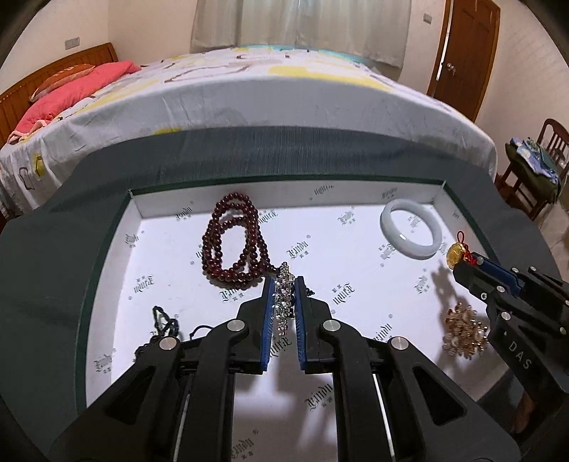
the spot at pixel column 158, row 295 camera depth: 13.5 centimeters
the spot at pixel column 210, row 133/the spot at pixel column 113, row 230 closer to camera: the spot at pixel column 113, row 230
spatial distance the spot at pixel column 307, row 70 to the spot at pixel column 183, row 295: 48.2 centimeters
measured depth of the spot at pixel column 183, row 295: 13.8 centimeters
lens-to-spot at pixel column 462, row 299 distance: 14.1 centimeters
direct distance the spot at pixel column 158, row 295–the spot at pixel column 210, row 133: 28.5 centimeters
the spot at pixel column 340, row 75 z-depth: 38.6 centimeters
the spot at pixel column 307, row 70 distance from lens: 38.8 centimeters
